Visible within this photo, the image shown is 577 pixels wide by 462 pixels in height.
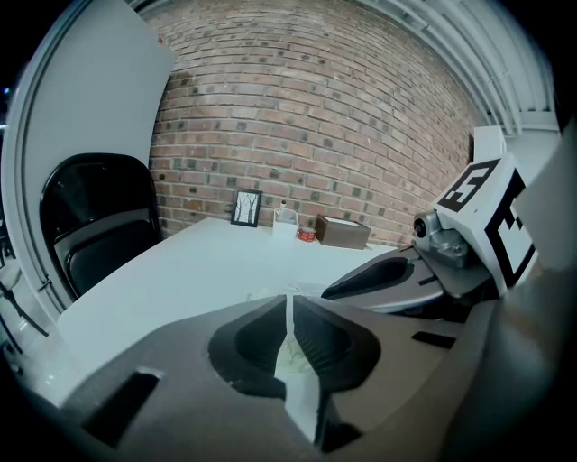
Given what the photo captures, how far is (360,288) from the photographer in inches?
5.15

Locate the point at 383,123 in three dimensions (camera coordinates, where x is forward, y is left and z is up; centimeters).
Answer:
(47.8, -45.8, 51.5)

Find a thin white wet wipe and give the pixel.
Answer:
[291, 336]

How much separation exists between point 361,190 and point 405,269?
22.92 inches

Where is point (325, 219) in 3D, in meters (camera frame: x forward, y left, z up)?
(0.522, -0.142, 0.038)

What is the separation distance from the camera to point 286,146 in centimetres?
50.2

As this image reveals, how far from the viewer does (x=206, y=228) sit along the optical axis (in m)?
0.45

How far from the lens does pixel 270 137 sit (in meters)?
0.48

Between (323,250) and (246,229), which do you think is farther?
(246,229)

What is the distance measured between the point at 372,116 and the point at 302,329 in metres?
0.81

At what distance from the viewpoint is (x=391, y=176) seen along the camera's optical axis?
567mm

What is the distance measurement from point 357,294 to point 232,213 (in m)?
0.54

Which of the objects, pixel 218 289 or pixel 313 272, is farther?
pixel 313 272

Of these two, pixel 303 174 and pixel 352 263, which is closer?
pixel 352 263

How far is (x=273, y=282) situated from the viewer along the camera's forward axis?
269 mm

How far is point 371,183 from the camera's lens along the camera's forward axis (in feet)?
1.88

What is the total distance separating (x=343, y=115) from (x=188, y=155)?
2.271 ft

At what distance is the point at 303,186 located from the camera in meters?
0.56
